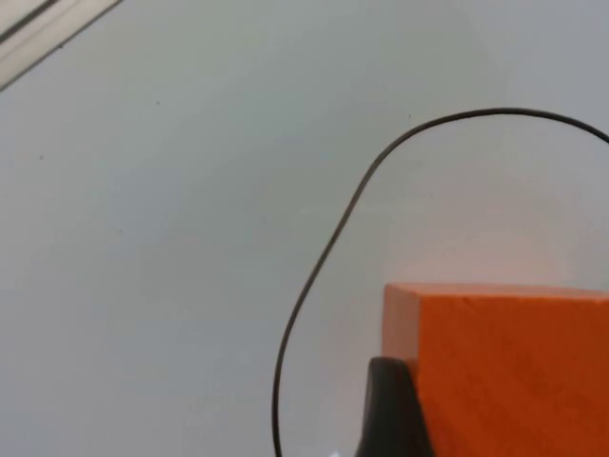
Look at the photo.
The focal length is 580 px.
[INFO] the orange cube at column 505, row 367 camera range: 10 centimeters
[INFO] the spot at pixel column 45, row 128 camera distance: 15 centimeters
[INFO] line length the orange cube at column 505, row 367 to the spot at pixel column 571, row 179: 7 centimeters
[INFO] camera depth of the spot at pixel column 310, row 365: 16 centimeters
[INFO] the spot at pixel column 430, row 154 observed depth: 15 centimeters
[INFO] the spot at pixel column 544, row 428 camera distance: 10 centimeters
[INFO] the spot at pixel column 571, row 179 depth from viewpoint: 15 centimeters
[INFO] the spot at pixel column 527, row 181 depth (from camera): 15 centimeters
